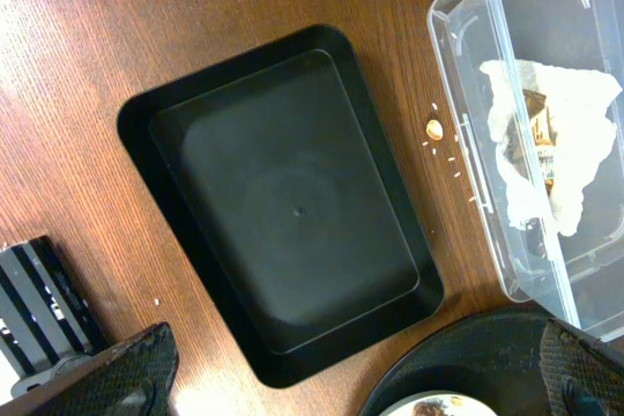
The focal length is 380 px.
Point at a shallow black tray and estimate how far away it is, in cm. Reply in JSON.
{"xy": [253, 139], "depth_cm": 32.8}
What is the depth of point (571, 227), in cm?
40.1
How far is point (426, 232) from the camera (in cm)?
38.1
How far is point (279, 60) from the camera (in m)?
0.318
